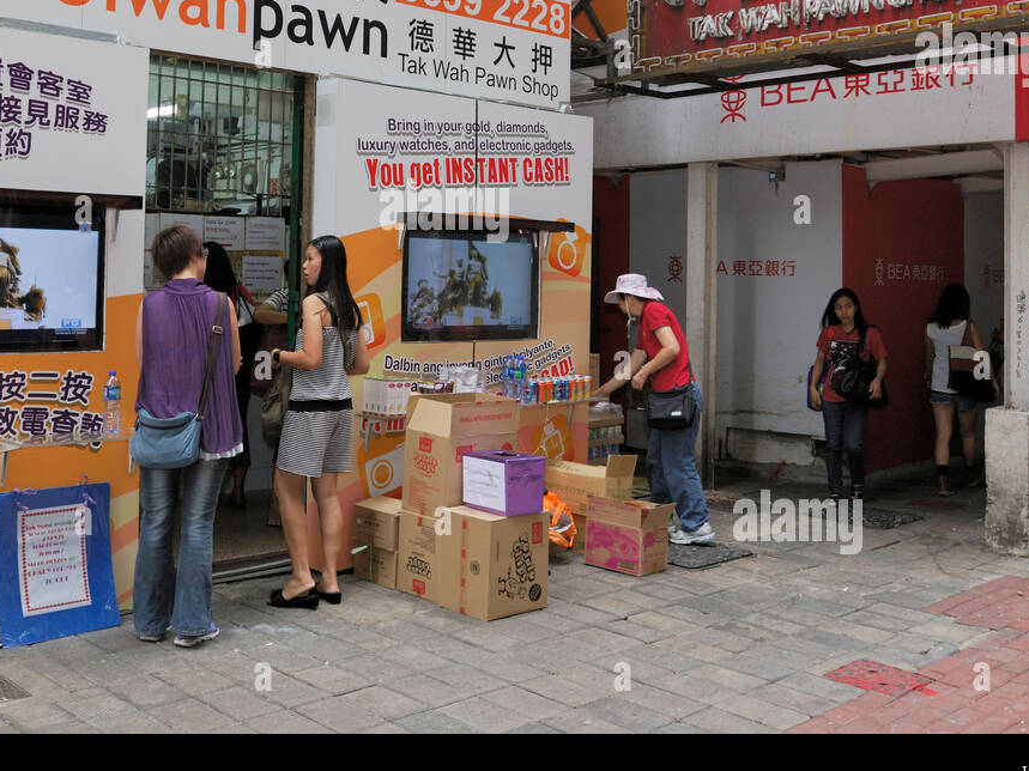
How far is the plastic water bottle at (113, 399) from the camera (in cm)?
571.5
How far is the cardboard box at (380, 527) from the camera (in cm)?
652.3
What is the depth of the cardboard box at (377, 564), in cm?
651.2
